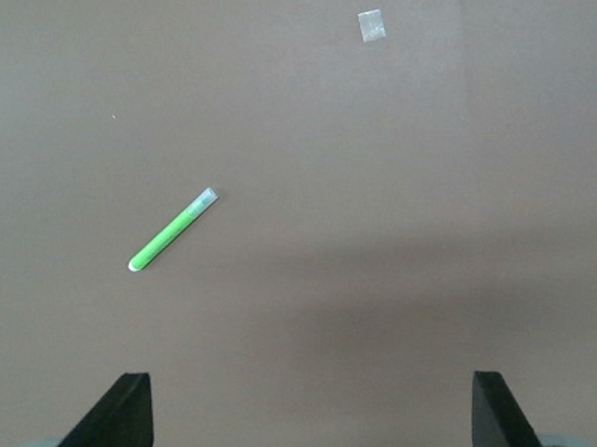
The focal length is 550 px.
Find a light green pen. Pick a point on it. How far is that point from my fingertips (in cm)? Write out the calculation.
Where the fingertips would meet: pixel (313, 383), depth: about 16.4 cm
Light green pen: pixel (189, 215), depth: about 60.5 cm
Ahead = object depth - fingertip depth = 60.5 - 16.4 = 44.1 cm
Right of the fingertips: about -16.5 cm
Down from the fingertips: about -2.1 cm
Straight-line distance = sqrt(ahead^2 + right^2 + down^2) = sqrt(44.1^2 + (-16.5)^2 + (-2.1)^2) = 47.1 cm
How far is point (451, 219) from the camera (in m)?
0.58
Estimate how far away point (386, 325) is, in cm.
60.3
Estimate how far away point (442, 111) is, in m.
0.57
